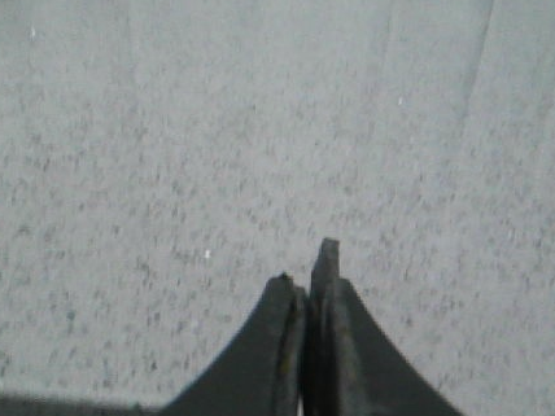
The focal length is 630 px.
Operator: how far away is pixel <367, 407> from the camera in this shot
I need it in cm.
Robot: About 7.4 centimeters
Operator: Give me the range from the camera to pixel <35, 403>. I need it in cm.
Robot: About 18.6 centimeters
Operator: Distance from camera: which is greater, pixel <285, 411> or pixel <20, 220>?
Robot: Pixel <20, 220>
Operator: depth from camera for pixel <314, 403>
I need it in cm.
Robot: About 10.8 centimeters
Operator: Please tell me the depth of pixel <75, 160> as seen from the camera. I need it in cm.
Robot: About 29.8 centimeters
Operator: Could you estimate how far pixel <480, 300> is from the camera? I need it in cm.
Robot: About 22.9 centimeters
